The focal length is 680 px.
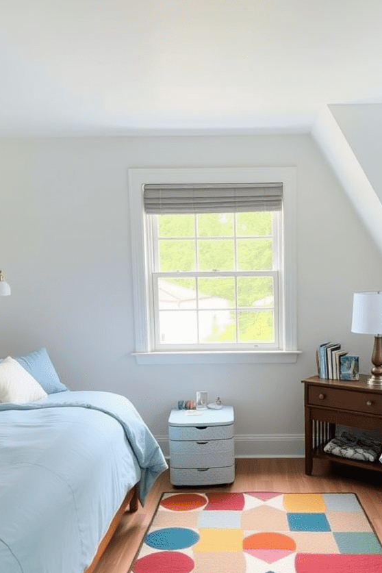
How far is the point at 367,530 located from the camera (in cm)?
347

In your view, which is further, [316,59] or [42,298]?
[42,298]

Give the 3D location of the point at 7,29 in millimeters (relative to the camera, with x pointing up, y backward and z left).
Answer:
(946, -2697, 675)

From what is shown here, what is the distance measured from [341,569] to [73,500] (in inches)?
52.8

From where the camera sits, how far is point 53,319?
4.92 meters

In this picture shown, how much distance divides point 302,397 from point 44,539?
2.92 meters

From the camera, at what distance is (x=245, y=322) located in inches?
194

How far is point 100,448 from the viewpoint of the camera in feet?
10.4

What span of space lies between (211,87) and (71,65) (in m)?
0.76

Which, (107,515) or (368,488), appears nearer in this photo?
(107,515)

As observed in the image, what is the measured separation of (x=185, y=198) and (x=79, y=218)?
2.50 ft

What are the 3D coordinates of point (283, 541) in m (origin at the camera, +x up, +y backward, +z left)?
(-1.32, -3.37, -0.48)

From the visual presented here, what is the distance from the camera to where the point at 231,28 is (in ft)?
8.85

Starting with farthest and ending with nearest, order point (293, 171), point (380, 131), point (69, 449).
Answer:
1. point (293, 171)
2. point (380, 131)
3. point (69, 449)

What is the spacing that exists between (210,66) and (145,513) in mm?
2456

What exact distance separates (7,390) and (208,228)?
1858 mm

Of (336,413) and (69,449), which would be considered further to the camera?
(336,413)

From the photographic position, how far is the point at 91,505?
2767mm

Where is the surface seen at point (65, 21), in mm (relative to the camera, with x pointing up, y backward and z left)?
(948, -2607, 446)

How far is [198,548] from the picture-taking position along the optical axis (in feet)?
11.0

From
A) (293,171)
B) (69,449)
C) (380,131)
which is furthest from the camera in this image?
(293,171)

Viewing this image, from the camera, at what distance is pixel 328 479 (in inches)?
172

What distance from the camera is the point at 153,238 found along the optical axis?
495 centimetres
